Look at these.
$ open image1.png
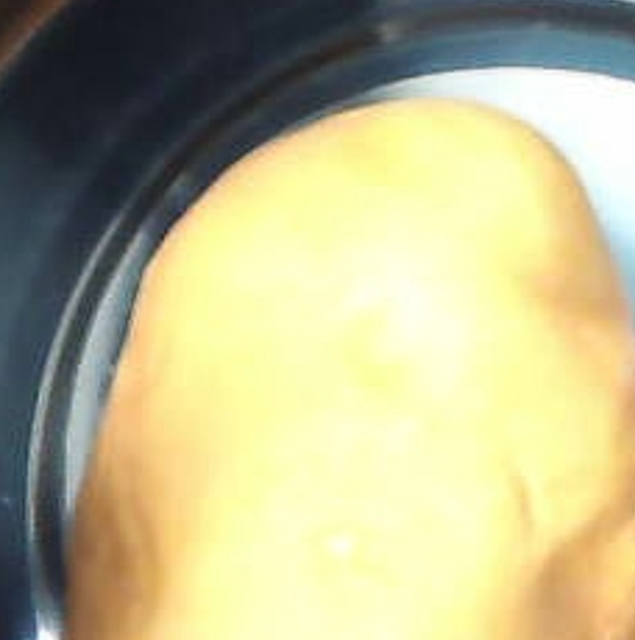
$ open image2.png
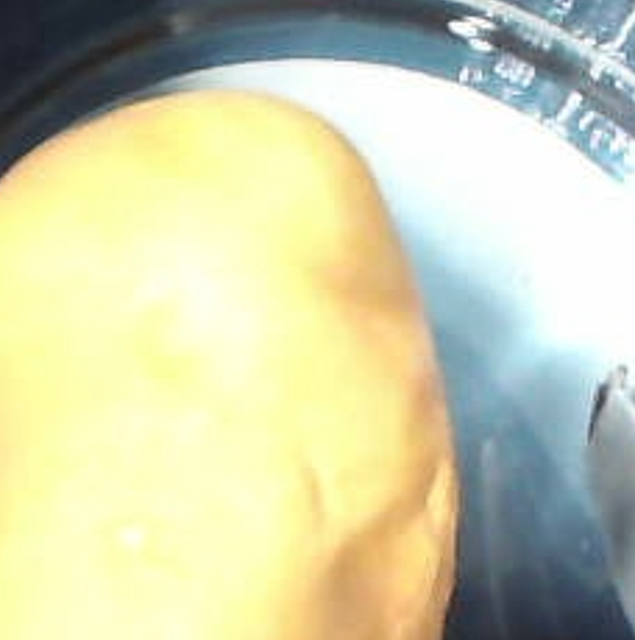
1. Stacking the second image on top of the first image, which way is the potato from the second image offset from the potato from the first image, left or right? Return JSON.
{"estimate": "left"}
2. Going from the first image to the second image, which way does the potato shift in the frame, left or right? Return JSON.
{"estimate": "left"}
